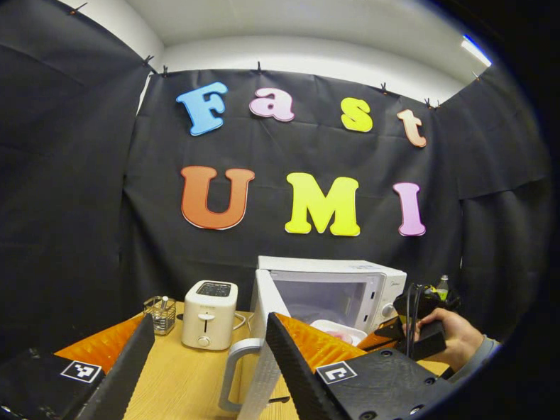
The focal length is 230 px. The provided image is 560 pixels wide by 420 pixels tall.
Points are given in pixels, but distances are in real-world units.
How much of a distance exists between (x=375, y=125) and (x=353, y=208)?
0.549 meters

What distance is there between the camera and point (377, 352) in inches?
3.10

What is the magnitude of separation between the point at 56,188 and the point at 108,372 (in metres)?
0.783

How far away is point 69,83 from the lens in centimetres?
43.0

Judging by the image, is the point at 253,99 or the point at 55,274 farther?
the point at 253,99

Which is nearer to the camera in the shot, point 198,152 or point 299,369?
point 299,369

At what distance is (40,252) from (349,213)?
1202mm

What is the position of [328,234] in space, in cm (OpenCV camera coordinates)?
(21.5, 11.5, 96.0)

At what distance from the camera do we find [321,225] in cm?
96.2

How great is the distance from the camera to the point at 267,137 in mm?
995

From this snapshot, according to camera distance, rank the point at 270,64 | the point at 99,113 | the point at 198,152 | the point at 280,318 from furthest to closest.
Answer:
the point at 270,64 > the point at 198,152 > the point at 99,113 > the point at 280,318

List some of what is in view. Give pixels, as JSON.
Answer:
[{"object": "curved handle", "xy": [228, 377]}, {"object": "boxy white microwave", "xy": [335, 287]}, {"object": "clear holder", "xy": [161, 313]}, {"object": "wood-grain table", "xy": [185, 394]}]

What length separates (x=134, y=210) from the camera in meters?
0.781

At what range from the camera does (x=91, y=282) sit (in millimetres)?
578

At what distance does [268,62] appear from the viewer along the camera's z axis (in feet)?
3.529

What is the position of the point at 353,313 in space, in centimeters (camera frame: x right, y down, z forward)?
(23.2, 32.4, 56.8)

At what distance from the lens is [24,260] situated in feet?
1.080

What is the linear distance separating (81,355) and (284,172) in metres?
0.973
